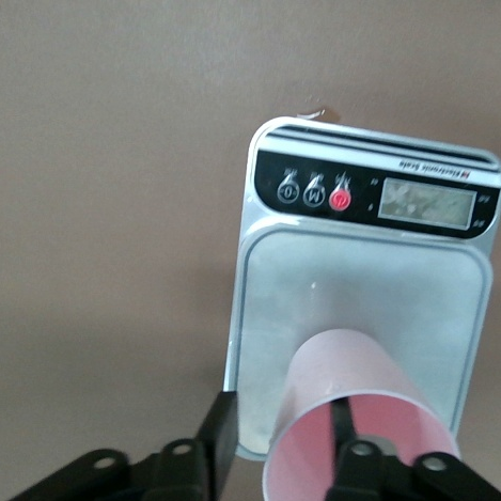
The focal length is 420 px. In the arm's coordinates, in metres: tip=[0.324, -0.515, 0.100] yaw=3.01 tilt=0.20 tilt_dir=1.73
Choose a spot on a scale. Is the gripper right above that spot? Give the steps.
Scale: pixel (368, 232)
Going straight down, the gripper lands at: (282, 417)
Gap right in the image ≈ 0.049 m
Gap up in the image ≈ 0.057 m
Image right, in the arm's axes = (cos(yaw), sin(yaw)) = (cos(3.01), sin(3.01)) = (-0.991, 0.131)
Image up, in the arm's axes = (-sin(yaw), cos(yaw)) = (-0.131, -0.991)
Move = gap right × image right + gap up × image up = 0.049 × (-0.991, 0.131) + 0.057 × (-0.131, -0.991) = (-0.056, -0.050) m
Target = tip + move = (0.324, -0.515) + (-0.056, -0.050) = (0.268, -0.565) m
Distance to move = √((-0.056)² + (-0.050)²) = 0.075 m
Lined up (within 0.02 m)? 0.075 ≥ 0.02, so no
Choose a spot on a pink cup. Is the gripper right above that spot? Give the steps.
Pink cup: pixel (340, 363)
Going straight down, the gripper lands at: (282, 417)
Gap right in the image ≈ 0.025 m
Gap up in the image ≈ 0.014 m
Image right, in the arm's axes = (cos(yaw), sin(yaw)) = (cos(3.01), sin(3.01)) = (-0.991, 0.131)
Image up, in the arm's axes = (-sin(yaw), cos(yaw)) = (-0.131, -0.991)
Move = gap right × image right + gap up × image up = 0.025 × (-0.991, 0.131) + 0.014 × (-0.131, -0.991) = (-0.027, -0.011) m
Target = tip + move = (0.324, -0.515) + (-0.027, -0.011) = (0.297, -0.526) m
Distance to move = √((-0.027)² + (-0.011)²) = 0.029 m
Lined up (within 0.02 m)? 0.029 ≥ 0.02, so no
